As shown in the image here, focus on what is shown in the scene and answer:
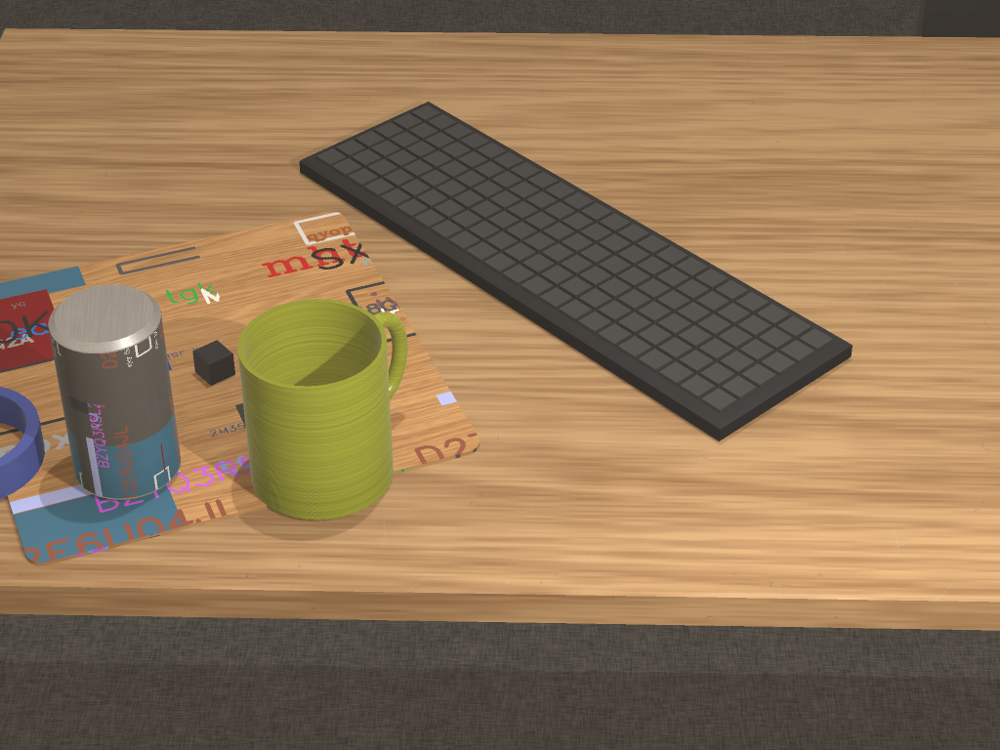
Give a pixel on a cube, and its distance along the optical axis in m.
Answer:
[214,362], 1.321 m

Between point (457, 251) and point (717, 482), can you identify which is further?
point (457, 251)

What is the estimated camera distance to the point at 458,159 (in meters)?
1.523

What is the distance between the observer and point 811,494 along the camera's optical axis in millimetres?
1247

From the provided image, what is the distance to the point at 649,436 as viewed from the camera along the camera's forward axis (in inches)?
50.86

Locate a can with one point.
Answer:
(115,391)

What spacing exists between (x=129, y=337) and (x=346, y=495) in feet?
0.533

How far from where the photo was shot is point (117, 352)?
3.834 feet

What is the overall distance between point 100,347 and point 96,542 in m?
0.126

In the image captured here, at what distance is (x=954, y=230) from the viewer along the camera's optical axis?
147.4 cm

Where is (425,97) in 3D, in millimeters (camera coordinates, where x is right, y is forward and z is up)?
(-60, 1629, 225)

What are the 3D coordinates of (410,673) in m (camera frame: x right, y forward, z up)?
(-0.107, 2.415, -0.358)

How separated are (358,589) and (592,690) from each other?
1247mm

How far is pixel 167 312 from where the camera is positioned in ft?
4.579

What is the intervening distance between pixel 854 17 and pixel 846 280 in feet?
7.827

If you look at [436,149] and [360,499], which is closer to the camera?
[360,499]

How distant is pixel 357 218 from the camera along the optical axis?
1491mm

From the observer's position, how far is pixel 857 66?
166.4cm

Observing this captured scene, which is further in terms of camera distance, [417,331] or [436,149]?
[436,149]
